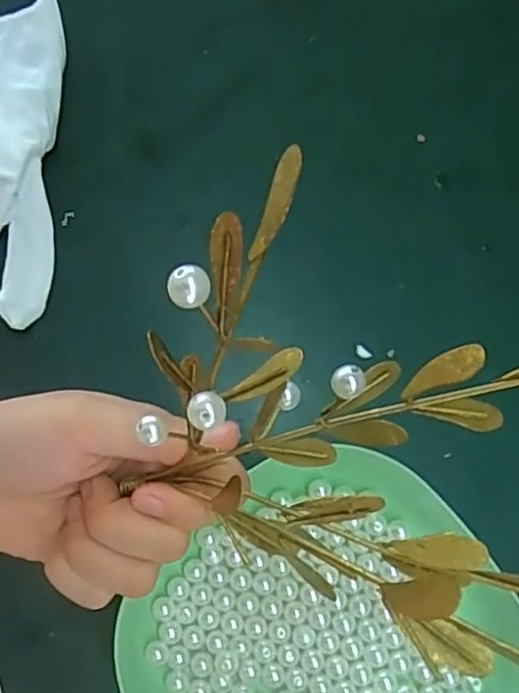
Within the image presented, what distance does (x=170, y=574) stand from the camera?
26.0cm

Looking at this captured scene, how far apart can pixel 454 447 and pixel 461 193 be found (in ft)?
0.408

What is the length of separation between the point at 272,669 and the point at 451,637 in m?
0.125

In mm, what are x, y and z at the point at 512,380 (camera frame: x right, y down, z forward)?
(70, 11, 190)

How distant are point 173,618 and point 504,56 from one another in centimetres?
31.3

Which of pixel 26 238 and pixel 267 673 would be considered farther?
pixel 26 238

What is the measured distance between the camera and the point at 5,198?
292mm

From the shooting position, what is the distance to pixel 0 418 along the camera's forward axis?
0.726 ft

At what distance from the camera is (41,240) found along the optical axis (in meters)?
0.302

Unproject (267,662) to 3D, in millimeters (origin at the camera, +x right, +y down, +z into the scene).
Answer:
(3, 130, 256)

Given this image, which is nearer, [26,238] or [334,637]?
[334,637]

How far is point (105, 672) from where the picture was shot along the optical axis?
25.6 centimetres

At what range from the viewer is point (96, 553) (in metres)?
0.215

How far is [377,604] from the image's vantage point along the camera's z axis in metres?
0.266

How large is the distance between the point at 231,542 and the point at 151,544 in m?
0.058

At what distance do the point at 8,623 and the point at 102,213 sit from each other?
191 millimetres

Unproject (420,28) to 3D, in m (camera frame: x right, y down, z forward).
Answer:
(0.076, -0.152, 0.341)

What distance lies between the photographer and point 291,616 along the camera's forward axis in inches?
10.33

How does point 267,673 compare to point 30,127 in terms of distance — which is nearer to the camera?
point 267,673

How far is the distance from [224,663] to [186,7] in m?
0.318

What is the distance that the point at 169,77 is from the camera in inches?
12.93
